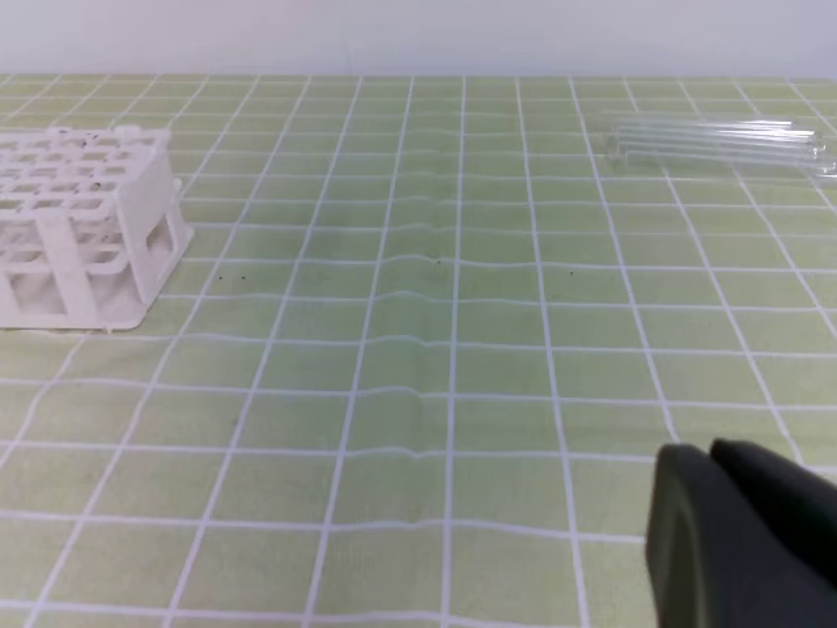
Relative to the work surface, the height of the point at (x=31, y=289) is 1.0 inches.
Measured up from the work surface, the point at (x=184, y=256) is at 0.0 inches.
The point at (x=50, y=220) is 2.6 inches above the work surface.
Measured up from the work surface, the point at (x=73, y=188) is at 2.5 inches.
